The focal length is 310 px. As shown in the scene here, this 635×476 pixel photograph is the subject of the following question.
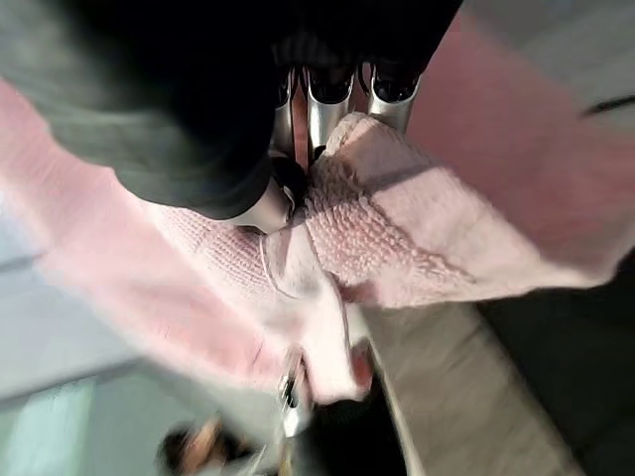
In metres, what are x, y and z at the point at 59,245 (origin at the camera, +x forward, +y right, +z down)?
(0.204, -0.158, -0.005)

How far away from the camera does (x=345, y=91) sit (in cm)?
11.2

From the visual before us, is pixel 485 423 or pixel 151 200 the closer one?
pixel 151 200

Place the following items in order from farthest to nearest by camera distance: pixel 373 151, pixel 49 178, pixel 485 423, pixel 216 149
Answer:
1. pixel 485 423
2. pixel 49 178
3. pixel 373 151
4. pixel 216 149

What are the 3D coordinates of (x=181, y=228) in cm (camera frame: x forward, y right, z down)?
(12.1, -4.7, -0.9)

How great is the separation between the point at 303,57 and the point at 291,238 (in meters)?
0.06

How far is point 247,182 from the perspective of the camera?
78 mm

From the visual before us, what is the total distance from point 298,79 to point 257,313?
9.7cm

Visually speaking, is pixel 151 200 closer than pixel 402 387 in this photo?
Yes

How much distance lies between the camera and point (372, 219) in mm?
120

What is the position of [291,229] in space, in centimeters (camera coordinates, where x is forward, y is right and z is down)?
(11.9, -0.4, -0.9)

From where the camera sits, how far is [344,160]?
4.61 inches

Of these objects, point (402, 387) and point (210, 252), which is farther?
point (402, 387)

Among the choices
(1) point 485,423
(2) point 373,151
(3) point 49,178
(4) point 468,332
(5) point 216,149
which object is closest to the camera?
(5) point 216,149

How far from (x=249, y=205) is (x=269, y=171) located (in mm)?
11

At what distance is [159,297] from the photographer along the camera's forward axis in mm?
212

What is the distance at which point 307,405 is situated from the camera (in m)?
0.21

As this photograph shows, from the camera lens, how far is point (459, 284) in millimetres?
137

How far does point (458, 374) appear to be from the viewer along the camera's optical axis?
35.9 centimetres

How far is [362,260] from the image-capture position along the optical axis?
0.12m

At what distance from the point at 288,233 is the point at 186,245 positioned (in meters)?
0.04

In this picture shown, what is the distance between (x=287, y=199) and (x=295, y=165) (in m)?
0.02

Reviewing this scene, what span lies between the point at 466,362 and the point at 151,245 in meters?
0.36
